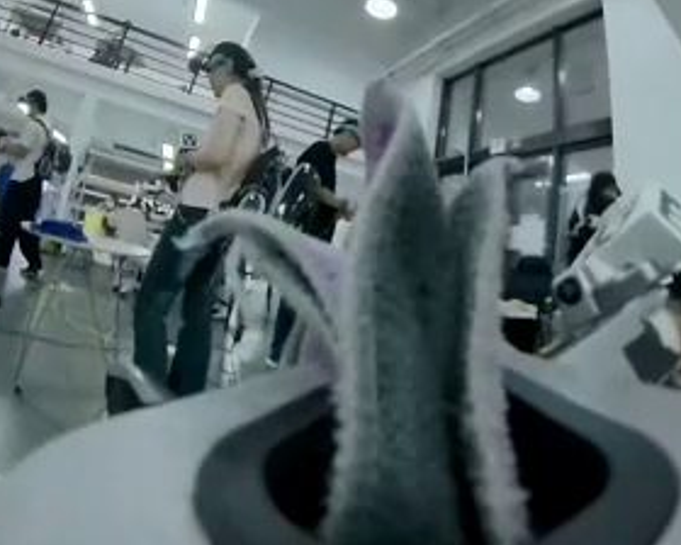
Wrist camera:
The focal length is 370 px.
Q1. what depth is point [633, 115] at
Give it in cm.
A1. 281.2 centimetres

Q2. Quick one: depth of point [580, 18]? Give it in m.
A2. 3.509 metres

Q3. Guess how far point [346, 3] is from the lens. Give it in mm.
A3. 5733 millimetres

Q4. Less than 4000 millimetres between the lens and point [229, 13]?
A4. no

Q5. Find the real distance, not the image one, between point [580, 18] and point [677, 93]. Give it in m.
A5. 2.144 metres

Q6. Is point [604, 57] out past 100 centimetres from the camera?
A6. yes

